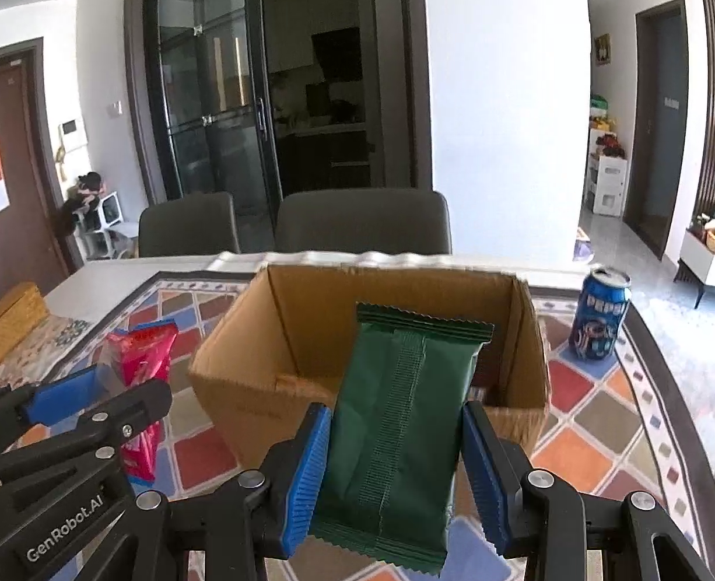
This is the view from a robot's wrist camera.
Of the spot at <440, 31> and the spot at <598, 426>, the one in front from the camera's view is the spot at <598, 426>.
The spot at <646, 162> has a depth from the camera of 231.0 centimetres.
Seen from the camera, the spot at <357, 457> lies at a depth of 10.9 centimetres.
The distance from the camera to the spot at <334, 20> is 273.8 centimetres.
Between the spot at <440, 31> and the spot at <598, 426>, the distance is 128.4 centimetres.
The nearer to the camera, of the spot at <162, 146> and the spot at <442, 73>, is the spot at <442, 73>.
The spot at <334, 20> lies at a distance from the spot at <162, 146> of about 223.7 centimetres.
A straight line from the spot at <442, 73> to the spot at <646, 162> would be 260.7 centimetres long.
